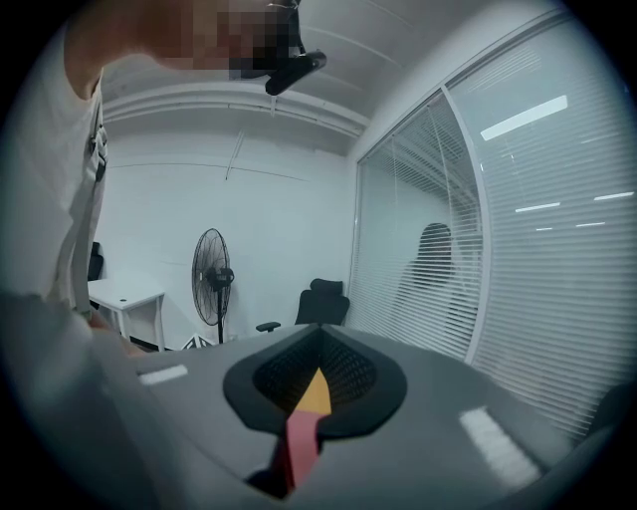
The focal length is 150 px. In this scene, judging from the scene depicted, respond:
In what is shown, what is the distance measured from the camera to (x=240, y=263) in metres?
1.398

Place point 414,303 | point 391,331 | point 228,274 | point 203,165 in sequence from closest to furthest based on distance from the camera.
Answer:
point 414,303 → point 391,331 → point 228,274 → point 203,165

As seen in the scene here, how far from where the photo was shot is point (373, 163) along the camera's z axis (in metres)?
1.232

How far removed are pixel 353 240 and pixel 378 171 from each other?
26.17 inches

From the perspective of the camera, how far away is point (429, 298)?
65.1 centimetres

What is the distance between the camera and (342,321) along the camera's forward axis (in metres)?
1.290

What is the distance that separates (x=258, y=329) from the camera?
105.9 cm

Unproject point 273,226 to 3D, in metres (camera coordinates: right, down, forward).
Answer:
(-0.482, -0.267, 1.501)

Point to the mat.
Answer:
(298, 438)

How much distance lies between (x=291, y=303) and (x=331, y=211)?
1.106 meters

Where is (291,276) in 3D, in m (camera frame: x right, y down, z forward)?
(-0.300, 0.249, 1.536)

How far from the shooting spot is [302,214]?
158.7 centimetres

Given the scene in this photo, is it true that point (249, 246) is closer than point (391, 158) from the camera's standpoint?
No

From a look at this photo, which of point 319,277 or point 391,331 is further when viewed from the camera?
point 319,277

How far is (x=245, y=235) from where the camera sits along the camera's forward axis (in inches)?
55.94

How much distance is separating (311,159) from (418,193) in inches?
53.06

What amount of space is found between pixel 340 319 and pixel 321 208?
116.7 centimetres

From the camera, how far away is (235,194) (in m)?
1.399
